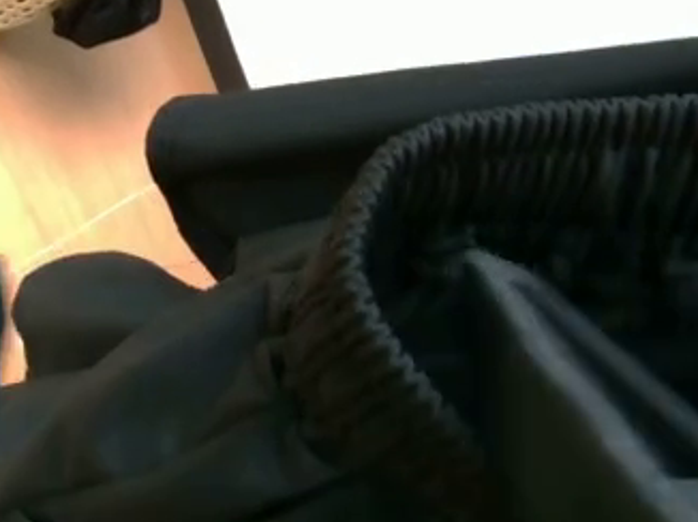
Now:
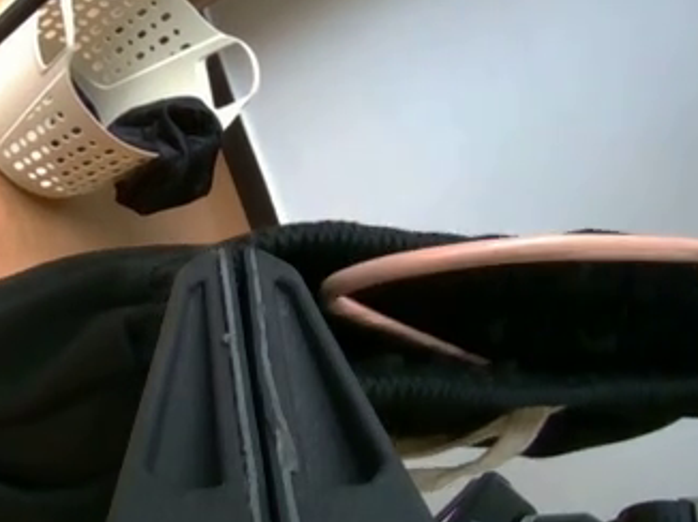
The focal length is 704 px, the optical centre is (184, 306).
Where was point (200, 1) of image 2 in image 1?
out of view
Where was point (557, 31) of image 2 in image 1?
out of view
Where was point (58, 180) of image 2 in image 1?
out of view
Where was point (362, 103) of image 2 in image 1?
out of view
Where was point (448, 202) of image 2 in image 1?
[420, 25]
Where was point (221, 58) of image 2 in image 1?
out of view
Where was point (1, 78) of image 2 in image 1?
out of view
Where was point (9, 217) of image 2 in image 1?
out of view
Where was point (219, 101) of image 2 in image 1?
out of view
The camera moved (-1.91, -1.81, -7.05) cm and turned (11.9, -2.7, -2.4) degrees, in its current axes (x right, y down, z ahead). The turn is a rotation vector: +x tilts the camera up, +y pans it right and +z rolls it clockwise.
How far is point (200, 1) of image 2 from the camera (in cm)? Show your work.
Match in image 1: out of view, so can't triangulate
Estimated depth: about 153.6 cm
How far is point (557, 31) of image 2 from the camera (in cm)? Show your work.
Match in image 1: out of view, so can't triangulate
Estimated depth: about 132.8 cm
